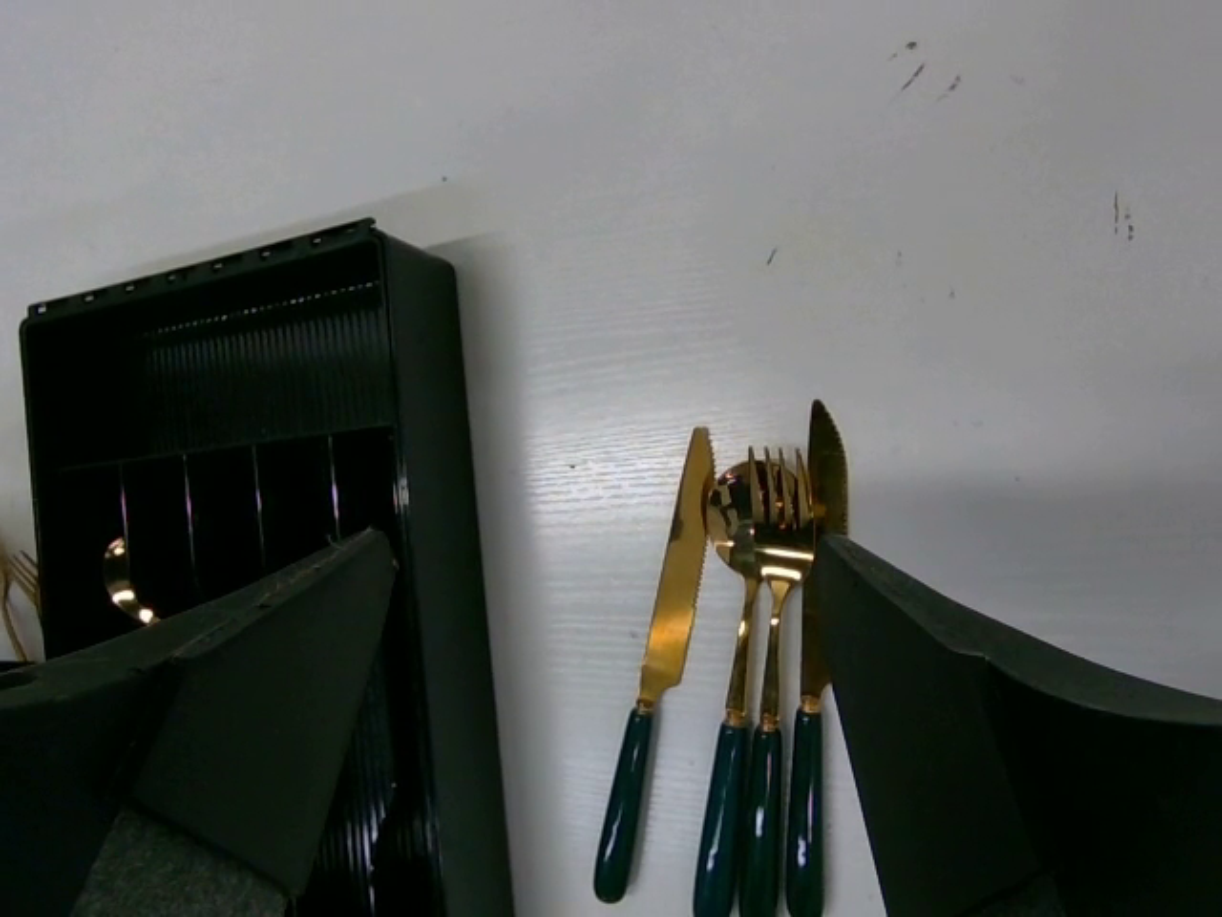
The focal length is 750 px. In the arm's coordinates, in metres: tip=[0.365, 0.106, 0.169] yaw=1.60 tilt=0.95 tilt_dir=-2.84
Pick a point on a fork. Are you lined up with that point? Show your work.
Fork: pixel (783, 514)
Where the gripper would land, going straight down: (747, 513)
Error right in the image ≈ 0.013 m
Error up in the image ≈ 0.000 m
Image right, in the arm's axes = (cos(yaw), sin(yaw)) = (cos(1.60), sin(1.60)) = (-0.029, 1.000)
Image up, in the arm's axes = (-sin(yaw), cos(yaw)) = (-1.000, -0.029)
Move = error right × image right + error up × image up = 0.013 × (-0.029, 1.000) + 0.000 × (-1.000, -0.029) = (0.000, 0.013) m
Target = tip + move = (0.365, 0.106) + (0.000, 0.013) = (0.365, 0.119) m
Distance to move = √(0.000² + 0.013²) = 0.013 m
Lined up (within 0.02 m)? 0.013 < 0.02, so yes
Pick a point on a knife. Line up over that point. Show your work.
Knife: pixel (663, 660)
Where the gripper would land, going straight down: (747, 513)
Error right in the image ≈ -0.038 m
Error up in the image ≈ -0.060 m
Image right, in the arm's axes = (cos(yaw), sin(yaw)) = (cos(1.60), sin(1.60)) = (-0.029, 1.000)
Image up, in the arm's axes = (-sin(yaw), cos(yaw)) = (-1.000, -0.029)
Move = error right × image right + error up × image up = -0.038 × (-0.029, 1.000) + (-0.060) × (-1.000, -0.029) = (0.061, -0.036) m
Target = tip + move = (0.365, 0.106) + (0.061, -0.036) = (0.426, 0.070) m
Distance to move = √(0.061² + (-0.036)²) = 0.071 m
Lined up already (within 0.02 m)? 0.071 ≥ 0.02, so no
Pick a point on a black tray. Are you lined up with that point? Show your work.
Black tray: pixel (235, 411)
Where the gripper would land, going straight down: (747, 513)
Error right in the image ≈ -0.257 m
Error up in the image ≈ 0.046 m
Image right, in the arm's axes = (cos(yaw), sin(yaw)) = (cos(1.60), sin(1.60)) = (-0.029, 1.000)
Image up, in the arm's axes = (-sin(yaw), cos(yaw)) = (-1.000, -0.029)
Move = error right × image right + error up × image up = -0.257 × (-0.029, 1.000) + 0.046 × (-1.000, -0.029) = (-0.039, -0.258) m
Target = tip + move = (0.365, 0.106) + (-0.039, -0.258) = (0.326, -0.152) m
Distance to move = √((-0.039)² + (-0.258)²) = 0.261 m
Lined up (within 0.02 m)? 0.261 ≥ 0.02, so no
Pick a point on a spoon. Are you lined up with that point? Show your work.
Spoon: pixel (117, 572)
Where the gripper would land, going straight down: (747, 513)
Error right in the image ≈ -0.306 m
Error up in the image ≈ -0.034 m
Image right, in the arm's axes = (cos(yaw), sin(yaw)) = (cos(1.60), sin(1.60)) = (-0.029, 1.000)
Image up, in the arm's axes = (-sin(yaw), cos(yaw)) = (-1.000, -0.029)
Move = error right × image right + error up × image up = -0.306 × (-0.029, 1.000) + (-0.034) × (-1.000, -0.029) = (0.043, -0.305) m
Target = tip + move = (0.365, 0.106) + (0.043, -0.305) = (0.408, -0.199) m
Distance to move = √(0.043² + (-0.305)²) = 0.308 m
Lined up (within 0.02 m)? 0.308 ≥ 0.02, so no
